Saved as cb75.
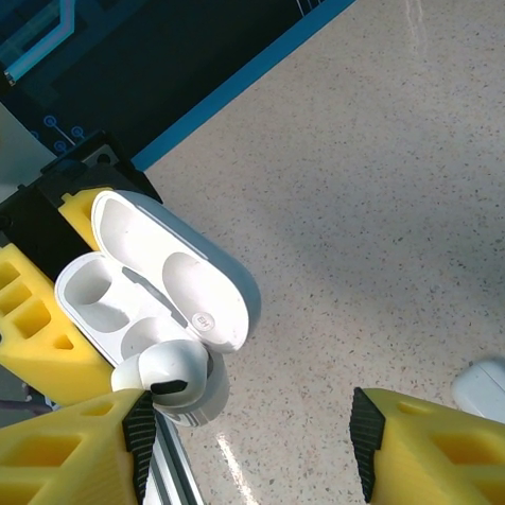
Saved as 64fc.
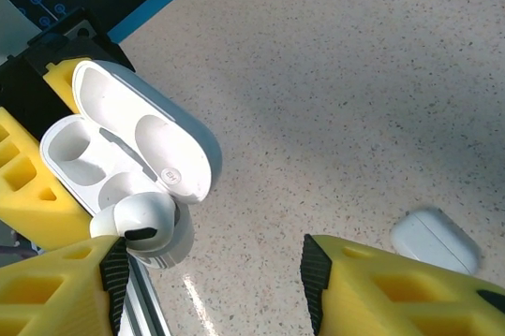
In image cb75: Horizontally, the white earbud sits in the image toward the left.
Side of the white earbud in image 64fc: left.
